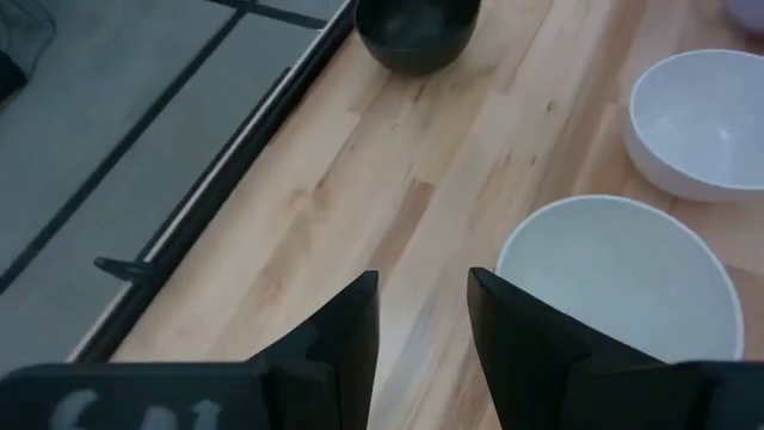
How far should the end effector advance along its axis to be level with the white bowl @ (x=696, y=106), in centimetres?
~31.5 centimetres
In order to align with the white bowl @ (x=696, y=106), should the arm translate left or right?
right
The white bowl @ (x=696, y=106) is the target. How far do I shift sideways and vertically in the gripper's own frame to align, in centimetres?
30.9 centimetres right; 3.0 centimetres up
